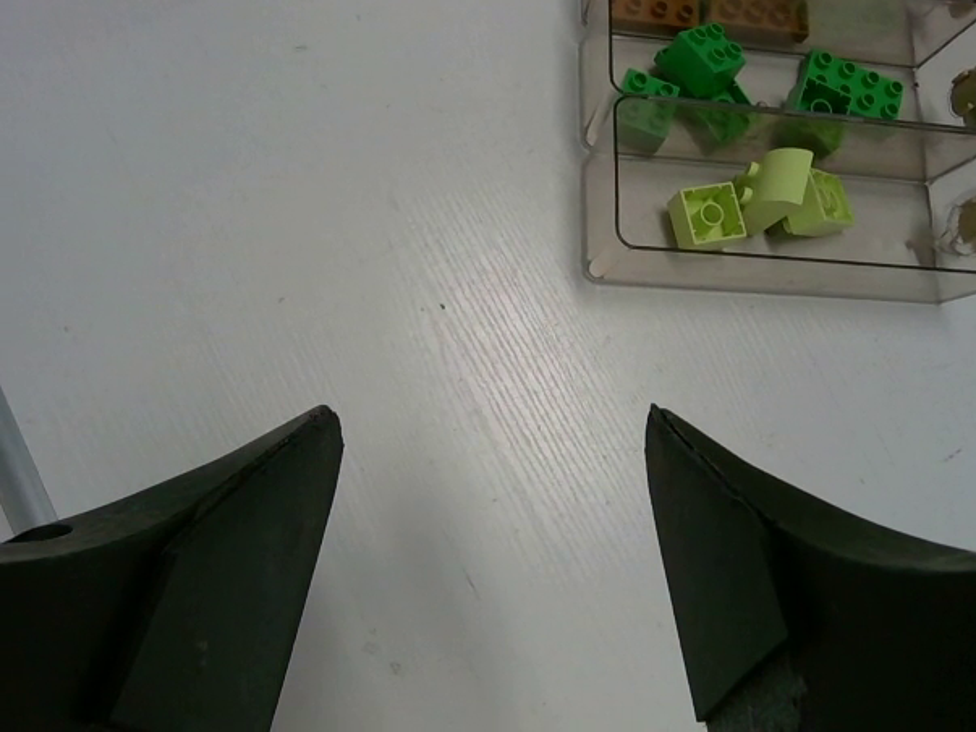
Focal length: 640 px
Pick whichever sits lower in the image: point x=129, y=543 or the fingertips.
Point x=129, y=543 is lower in the image.

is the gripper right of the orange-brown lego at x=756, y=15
no

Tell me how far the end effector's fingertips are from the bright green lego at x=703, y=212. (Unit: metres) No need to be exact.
It's 0.24 metres.

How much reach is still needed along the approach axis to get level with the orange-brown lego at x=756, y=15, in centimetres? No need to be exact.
Close to 31 centimetres.

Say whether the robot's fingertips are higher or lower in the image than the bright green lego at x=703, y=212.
In the image, the robot's fingertips appear lower than the bright green lego at x=703, y=212.

